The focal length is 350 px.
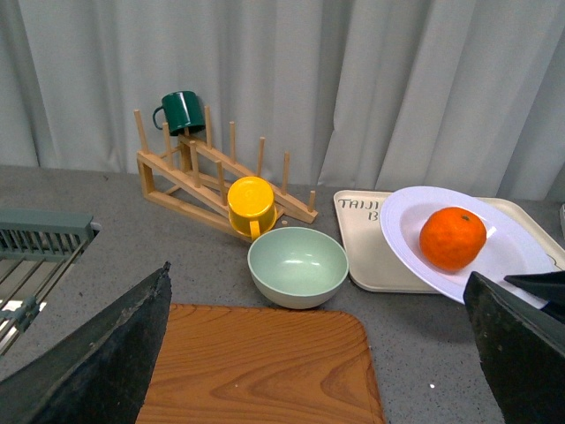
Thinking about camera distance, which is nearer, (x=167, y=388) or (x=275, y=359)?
(x=167, y=388)

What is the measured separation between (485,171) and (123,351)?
814 mm

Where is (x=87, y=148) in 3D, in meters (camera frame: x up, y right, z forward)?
(0.145, -0.409, 0.738)

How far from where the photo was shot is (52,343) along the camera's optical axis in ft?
1.356

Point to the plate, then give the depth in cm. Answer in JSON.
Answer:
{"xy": [507, 252], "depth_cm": 47.4}

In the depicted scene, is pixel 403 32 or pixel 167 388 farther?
pixel 403 32

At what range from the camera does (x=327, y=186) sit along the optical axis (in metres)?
0.765

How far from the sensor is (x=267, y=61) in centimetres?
63.2

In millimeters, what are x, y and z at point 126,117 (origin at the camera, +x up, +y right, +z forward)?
(200, -310, 699)

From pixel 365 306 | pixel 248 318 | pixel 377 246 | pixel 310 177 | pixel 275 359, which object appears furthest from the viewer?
pixel 310 177

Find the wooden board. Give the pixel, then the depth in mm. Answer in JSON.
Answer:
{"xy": [265, 367], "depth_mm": 389}

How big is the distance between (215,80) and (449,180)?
0.520 m

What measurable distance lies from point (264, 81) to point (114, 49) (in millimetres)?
279

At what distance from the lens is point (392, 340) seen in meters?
0.441

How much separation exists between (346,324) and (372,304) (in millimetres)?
65

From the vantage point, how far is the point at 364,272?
1.776 feet

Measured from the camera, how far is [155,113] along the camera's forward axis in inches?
26.64

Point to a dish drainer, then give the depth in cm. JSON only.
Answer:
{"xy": [36, 257], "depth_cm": 61.7}

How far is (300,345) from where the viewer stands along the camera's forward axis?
16.33 inches

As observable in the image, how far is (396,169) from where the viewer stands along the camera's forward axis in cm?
72.8
